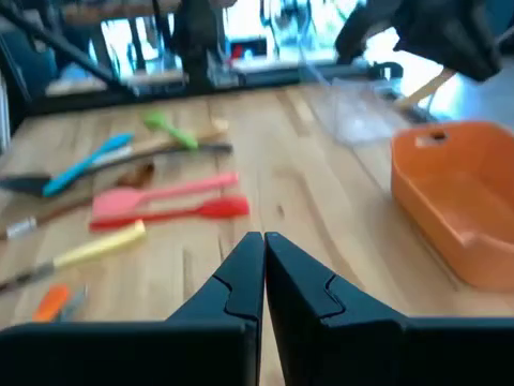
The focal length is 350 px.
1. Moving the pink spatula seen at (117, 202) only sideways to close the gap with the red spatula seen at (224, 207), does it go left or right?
Right
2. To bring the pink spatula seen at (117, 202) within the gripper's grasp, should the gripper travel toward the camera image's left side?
Yes
